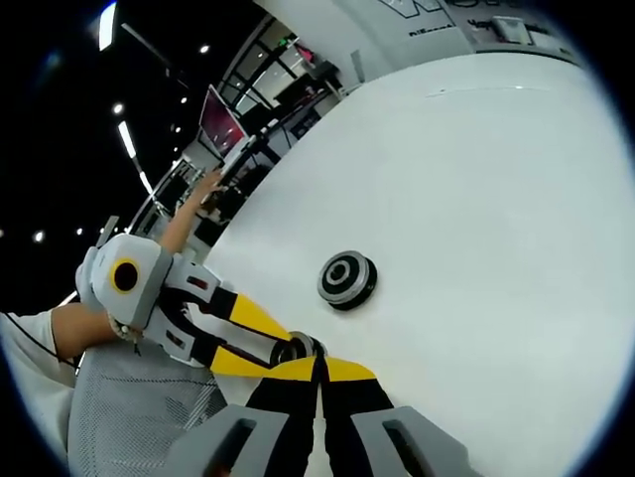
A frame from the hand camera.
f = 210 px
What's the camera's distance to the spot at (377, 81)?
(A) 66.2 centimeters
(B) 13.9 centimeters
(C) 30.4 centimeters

A

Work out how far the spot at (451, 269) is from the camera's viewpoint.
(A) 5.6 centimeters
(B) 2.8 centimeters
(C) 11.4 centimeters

C

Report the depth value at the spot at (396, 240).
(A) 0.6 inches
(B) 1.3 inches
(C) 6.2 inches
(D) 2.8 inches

C

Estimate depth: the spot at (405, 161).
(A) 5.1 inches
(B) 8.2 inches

B

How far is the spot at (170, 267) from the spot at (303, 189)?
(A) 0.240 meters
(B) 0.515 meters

A

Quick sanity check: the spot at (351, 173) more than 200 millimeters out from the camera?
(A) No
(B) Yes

B

